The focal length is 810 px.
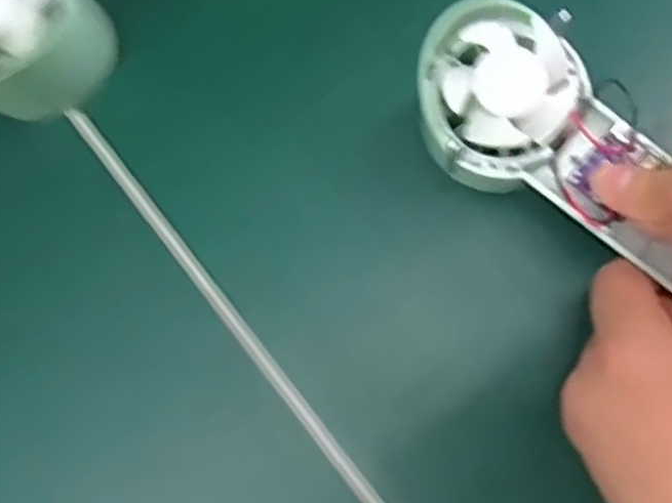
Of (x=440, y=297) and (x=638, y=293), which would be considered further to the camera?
(x=440, y=297)

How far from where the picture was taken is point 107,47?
34.6 cm

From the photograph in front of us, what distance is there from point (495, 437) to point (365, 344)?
6.5 centimetres

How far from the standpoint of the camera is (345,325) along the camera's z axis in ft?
1.11

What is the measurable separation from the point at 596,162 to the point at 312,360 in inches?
5.47

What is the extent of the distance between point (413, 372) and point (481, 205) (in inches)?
2.94

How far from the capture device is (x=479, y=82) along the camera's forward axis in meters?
0.28

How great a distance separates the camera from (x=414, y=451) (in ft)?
1.04

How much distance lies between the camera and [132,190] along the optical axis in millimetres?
342

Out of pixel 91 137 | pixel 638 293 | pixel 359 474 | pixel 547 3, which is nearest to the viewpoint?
pixel 638 293

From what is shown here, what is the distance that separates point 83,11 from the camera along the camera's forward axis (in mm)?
331

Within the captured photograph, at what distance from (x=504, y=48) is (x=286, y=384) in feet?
0.50

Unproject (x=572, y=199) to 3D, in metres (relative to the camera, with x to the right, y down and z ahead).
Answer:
(0.088, -0.019, 0.292)

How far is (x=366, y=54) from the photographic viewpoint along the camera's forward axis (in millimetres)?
491

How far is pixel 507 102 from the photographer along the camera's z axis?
11.12 inches

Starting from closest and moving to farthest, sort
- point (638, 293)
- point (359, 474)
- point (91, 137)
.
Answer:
point (638, 293)
point (359, 474)
point (91, 137)

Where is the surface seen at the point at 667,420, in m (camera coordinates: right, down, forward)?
(0.102, 0.052, 0.238)

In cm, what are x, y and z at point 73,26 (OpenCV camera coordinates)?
(-10.2, -8.8, 32.9)

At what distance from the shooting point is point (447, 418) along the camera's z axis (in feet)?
1.05

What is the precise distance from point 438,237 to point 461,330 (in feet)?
0.14

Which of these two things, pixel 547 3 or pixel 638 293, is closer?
pixel 638 293

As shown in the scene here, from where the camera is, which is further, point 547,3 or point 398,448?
point 547,3

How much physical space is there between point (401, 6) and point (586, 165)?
24.8cm
